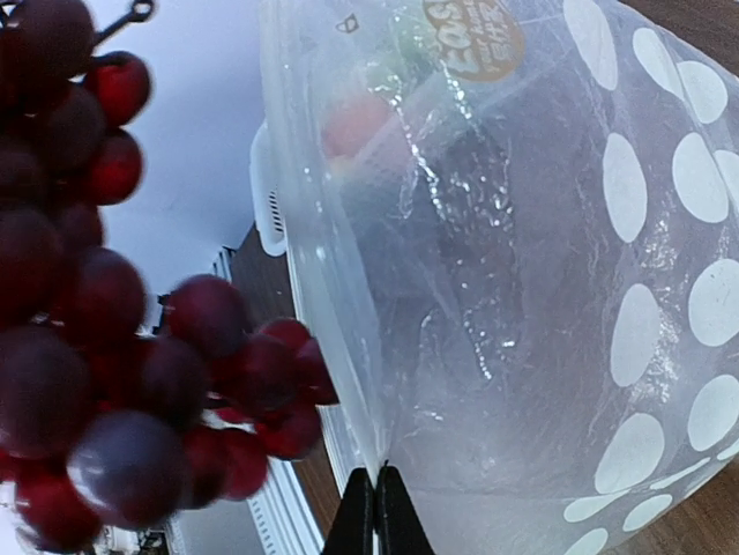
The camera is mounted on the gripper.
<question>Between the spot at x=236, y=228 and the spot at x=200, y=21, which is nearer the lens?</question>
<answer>Pretty sure it's the spot at x=200, y=21.</answer>
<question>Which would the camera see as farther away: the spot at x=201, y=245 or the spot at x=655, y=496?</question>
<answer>Farther: the spot at x=201, y=245</answer>
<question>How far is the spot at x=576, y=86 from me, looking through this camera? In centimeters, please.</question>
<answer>Roughly 25.4 cm from the viewpoint.</answer>
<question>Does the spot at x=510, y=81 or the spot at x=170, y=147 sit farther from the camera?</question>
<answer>The spot at x=170, y=147, I'd say.</answer>
